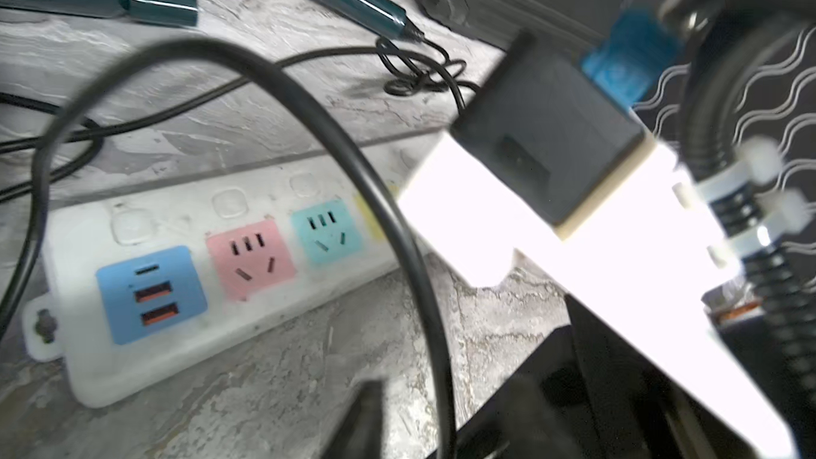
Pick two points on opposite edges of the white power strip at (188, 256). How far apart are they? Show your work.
True size ≈ 8.1 cm
Opposite edges: (157, 189), (231, 345)
Size in pixels = √((231 − 157)² + (345 − 189)²) = 173 px
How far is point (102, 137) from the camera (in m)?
0.224
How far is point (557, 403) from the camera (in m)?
0.085
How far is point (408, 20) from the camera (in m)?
0.409
